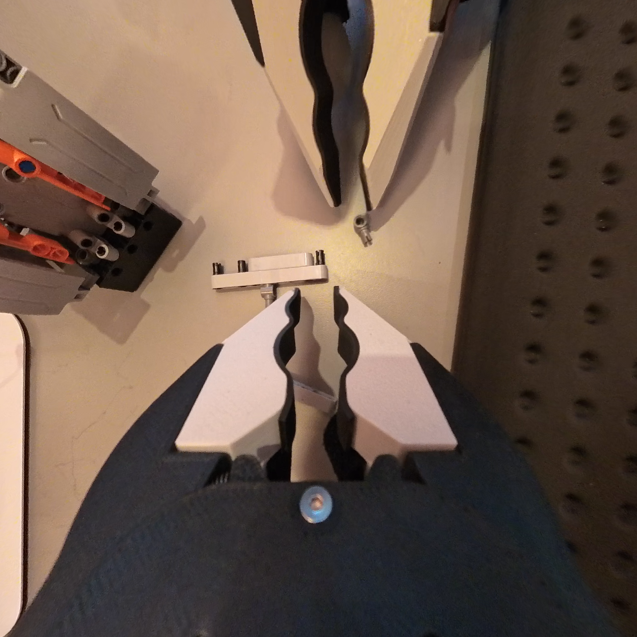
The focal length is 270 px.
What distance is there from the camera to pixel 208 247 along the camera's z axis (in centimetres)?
17.0

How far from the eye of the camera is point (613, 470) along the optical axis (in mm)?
120

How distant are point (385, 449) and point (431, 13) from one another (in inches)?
5.03

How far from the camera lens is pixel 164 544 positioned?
1.74 inches

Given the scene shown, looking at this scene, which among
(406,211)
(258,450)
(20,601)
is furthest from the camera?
(20,601)

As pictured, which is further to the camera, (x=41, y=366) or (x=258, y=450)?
(x=41, y=366)

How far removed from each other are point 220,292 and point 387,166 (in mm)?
117

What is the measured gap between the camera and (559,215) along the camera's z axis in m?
0.13

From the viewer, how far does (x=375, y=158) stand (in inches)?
4.58

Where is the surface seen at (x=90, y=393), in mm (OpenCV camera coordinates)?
(-152, 50, 178)

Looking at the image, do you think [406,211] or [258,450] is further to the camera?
[406,211]

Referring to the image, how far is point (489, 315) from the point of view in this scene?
13.2 cm

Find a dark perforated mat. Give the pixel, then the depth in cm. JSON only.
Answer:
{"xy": [551, 310], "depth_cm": 12.5}

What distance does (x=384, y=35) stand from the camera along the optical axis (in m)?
0.09

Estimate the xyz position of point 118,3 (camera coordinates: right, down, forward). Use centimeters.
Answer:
(-13.6, -21.4, 18.2)

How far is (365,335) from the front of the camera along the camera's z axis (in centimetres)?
9.8

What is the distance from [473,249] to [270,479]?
0.17 meters

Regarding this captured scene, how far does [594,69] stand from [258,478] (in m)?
0.22
